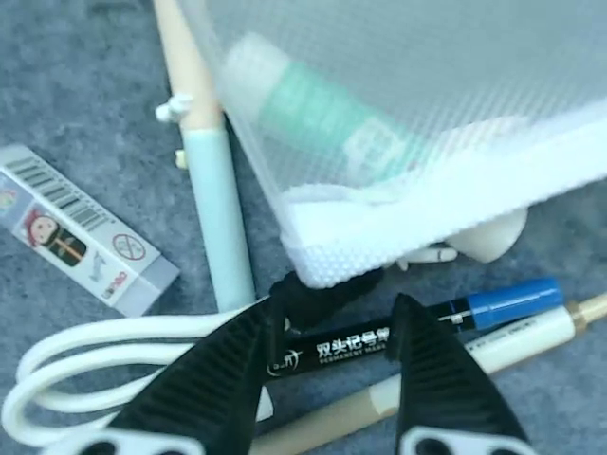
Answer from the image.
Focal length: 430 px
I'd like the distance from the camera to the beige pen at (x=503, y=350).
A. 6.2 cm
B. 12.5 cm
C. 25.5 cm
B
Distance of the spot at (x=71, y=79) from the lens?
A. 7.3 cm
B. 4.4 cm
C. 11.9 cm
C
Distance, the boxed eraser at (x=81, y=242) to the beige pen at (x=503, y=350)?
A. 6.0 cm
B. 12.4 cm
B
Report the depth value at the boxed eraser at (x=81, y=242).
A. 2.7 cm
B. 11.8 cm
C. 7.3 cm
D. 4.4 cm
B
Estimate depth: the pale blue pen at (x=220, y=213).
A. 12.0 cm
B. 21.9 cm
A
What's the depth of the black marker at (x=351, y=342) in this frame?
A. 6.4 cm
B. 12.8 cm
B
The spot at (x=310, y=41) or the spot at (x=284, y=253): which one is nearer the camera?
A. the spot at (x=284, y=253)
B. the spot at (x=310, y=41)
B
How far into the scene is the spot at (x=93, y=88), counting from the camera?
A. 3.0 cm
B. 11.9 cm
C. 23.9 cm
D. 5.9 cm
B
